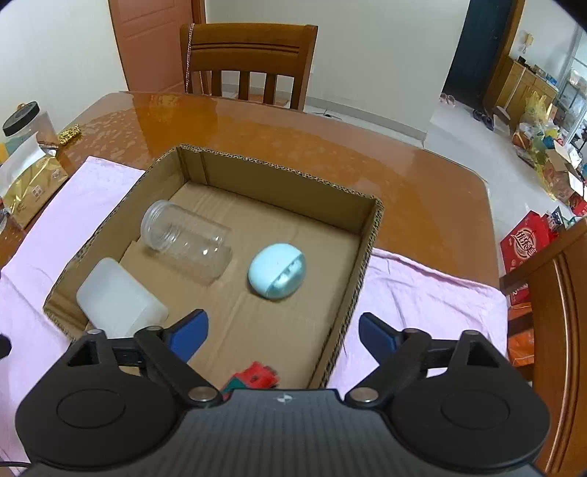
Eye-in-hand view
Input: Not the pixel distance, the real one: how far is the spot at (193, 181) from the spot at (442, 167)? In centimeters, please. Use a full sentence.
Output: The spot at (193, 181) and the spot at (442, 167) are 42.4 cm apart.
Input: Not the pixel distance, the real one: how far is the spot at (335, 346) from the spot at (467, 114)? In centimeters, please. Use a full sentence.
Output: The spot at (335, 346) and the spot at (467, 114) are 325.4 cm apart.
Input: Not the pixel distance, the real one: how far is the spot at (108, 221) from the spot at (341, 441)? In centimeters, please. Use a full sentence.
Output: The spot at (108, 221) and the spot at (341, 441) are 29.1 cm apart.
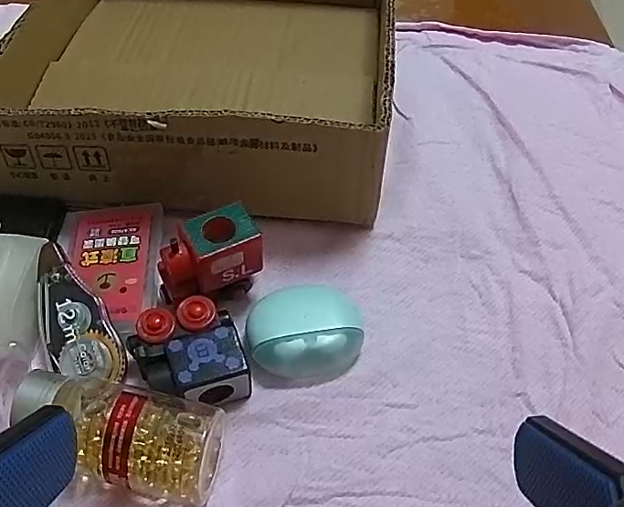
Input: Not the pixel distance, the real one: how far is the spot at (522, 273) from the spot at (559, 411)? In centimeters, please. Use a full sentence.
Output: The spot at (522, 273) and the spot at (559, 411) are 9.1 cm apart.
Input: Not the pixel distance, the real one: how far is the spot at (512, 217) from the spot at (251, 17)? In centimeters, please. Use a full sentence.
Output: The spot at (512, 217) and the spot at (251, 17) are 27.1 cm apart.
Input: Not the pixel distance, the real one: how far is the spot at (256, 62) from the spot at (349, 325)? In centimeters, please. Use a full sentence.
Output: The spot at (256, 62) and the spot at (349, 325) are 23.8 cm apart.
